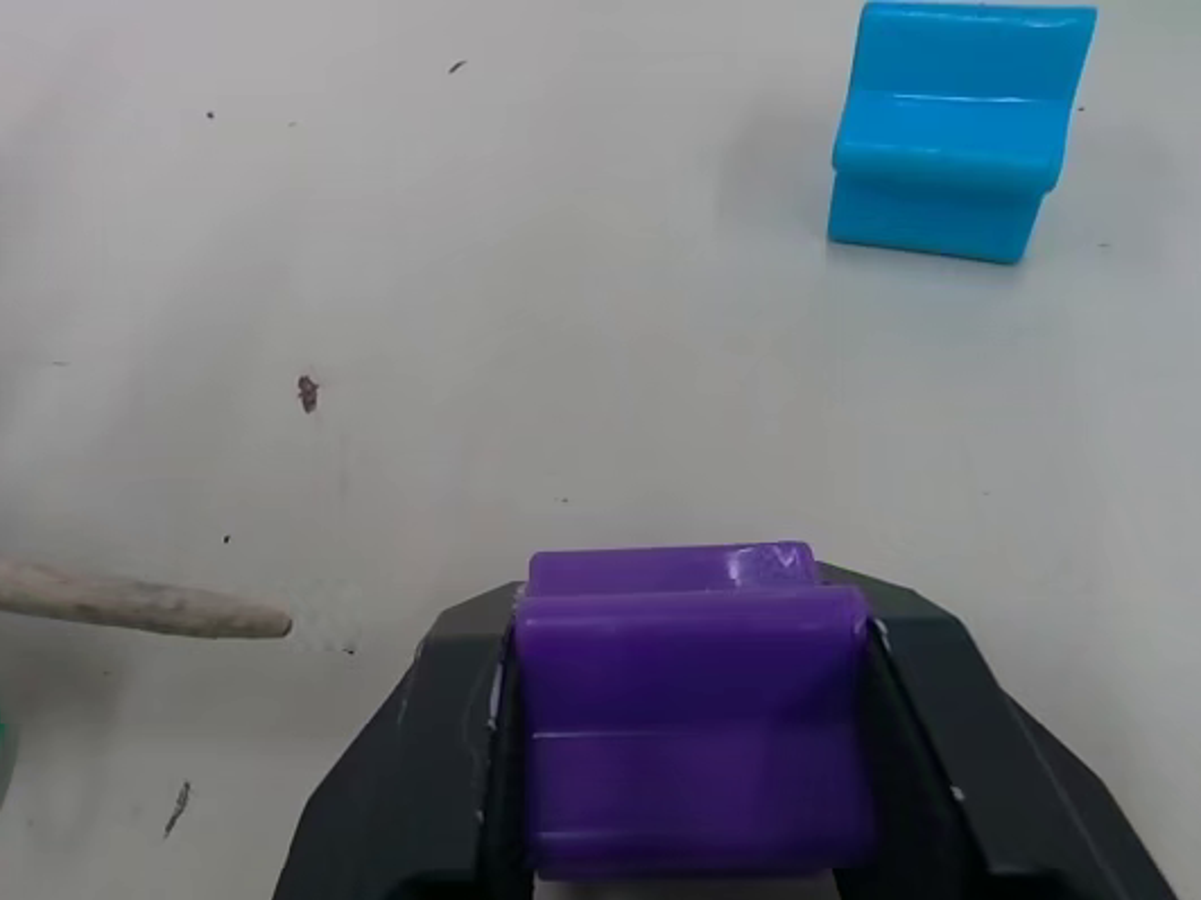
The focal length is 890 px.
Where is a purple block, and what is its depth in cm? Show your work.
Position in the image: (686, 704)
Opposite edges: (689, 549), (700, 874)
Size in pixels = √((700 - 689)² + (874 - 549)²) = 325 px
Real size ≈ 3.0 cm
Depth = focal length × real size / size in pixels = 890 × 3.0 / 325 = 8.2 cm
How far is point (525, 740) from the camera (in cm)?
8.0
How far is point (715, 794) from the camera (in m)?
0.07
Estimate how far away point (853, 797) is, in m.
0.07
